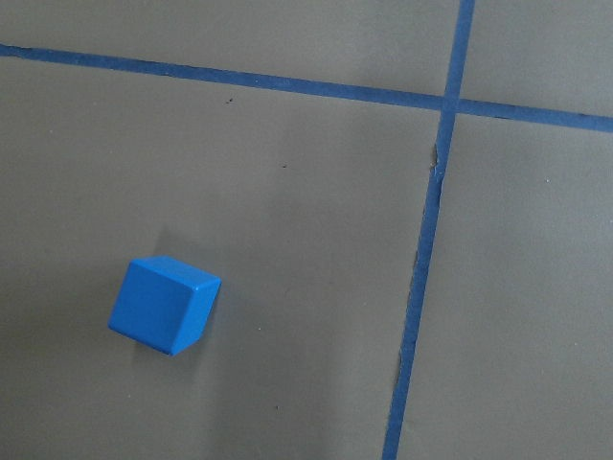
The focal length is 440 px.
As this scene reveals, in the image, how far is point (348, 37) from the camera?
1.064ft

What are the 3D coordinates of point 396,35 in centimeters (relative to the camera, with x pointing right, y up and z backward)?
(6.4, 13.9, -32.0)

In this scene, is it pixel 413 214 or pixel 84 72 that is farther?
pixel 84 72

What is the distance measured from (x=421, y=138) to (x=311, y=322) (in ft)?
0.510

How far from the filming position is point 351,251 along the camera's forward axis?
32.3 cm

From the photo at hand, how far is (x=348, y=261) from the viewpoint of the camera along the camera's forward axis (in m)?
0.323

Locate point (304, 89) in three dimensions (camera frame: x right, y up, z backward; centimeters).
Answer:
(-0.3, 10.3, -32.7)

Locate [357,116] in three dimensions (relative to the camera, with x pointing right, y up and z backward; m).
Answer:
(0.036, 0.082, -0.323)

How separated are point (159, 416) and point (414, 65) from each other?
0.324 meters

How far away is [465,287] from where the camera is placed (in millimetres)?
313

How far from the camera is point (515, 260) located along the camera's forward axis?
0.309 meters

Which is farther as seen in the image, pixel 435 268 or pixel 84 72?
pixel 84 72

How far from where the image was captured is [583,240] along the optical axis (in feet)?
0.995

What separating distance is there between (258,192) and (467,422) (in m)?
0.223

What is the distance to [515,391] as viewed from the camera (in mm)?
308

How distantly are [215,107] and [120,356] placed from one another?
0.206m

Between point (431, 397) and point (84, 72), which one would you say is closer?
point (431, 397)

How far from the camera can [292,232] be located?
1.077ft

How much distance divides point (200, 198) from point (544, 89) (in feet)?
0.848

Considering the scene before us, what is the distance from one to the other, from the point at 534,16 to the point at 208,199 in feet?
0.876

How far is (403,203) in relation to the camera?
31.8 cm
